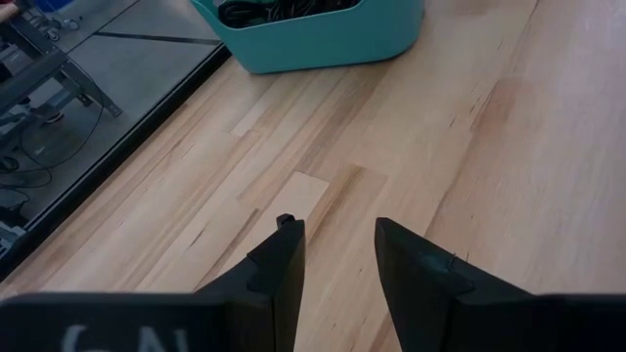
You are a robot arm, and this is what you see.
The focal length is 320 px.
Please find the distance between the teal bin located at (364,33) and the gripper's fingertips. About 12.1 in
